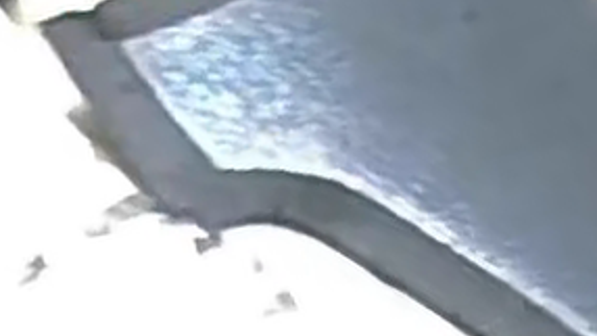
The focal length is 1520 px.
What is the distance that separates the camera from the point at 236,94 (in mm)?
259

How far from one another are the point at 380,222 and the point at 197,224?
30mm

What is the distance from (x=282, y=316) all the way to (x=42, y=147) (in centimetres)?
5.4

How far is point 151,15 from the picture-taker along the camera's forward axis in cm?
26.8

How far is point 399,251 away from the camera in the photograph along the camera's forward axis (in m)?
0.24

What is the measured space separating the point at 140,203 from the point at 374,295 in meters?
0.04

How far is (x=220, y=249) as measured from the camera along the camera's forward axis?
0.24 meters

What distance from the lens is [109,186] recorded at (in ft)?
0.83

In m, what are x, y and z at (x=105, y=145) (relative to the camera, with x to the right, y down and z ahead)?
(-0.032, -0.004, 0.258)

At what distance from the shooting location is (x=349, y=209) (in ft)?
0.81

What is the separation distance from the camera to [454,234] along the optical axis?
0.797 ft

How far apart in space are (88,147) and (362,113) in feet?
0.15

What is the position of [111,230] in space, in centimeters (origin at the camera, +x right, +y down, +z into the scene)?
(-3.0, 1.0, 24.8)

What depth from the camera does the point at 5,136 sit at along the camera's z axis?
0.864 ft

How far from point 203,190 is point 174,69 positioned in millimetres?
23

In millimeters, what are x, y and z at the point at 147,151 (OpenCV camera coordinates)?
(-25, -3, 256)

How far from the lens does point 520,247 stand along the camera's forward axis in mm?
241

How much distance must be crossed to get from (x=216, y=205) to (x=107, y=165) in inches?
0.81
